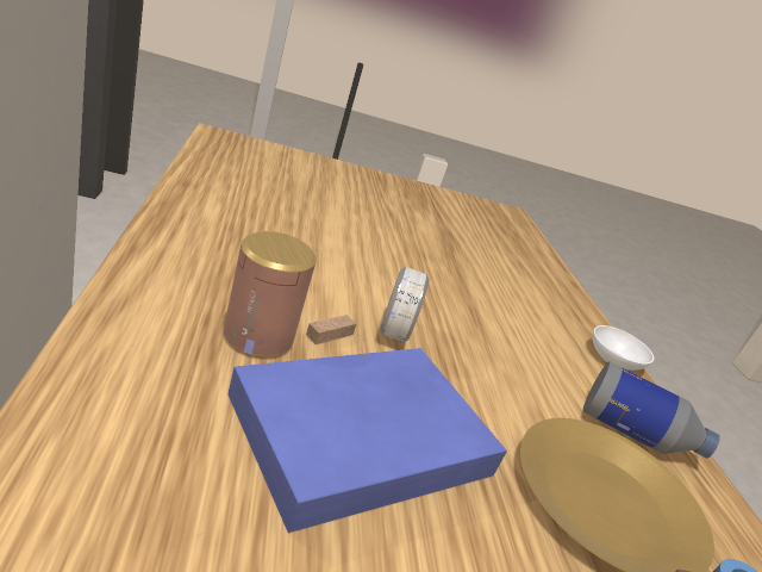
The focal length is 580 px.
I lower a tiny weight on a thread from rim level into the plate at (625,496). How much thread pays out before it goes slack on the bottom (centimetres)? 1.5 centimeters
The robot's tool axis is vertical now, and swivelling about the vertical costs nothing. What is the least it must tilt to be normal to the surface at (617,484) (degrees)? 0°
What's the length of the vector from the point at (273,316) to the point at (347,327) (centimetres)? 11.7 centimeters
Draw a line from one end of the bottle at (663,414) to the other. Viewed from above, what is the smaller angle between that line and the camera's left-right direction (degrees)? 27°
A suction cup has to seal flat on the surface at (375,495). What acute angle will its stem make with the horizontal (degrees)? 0°
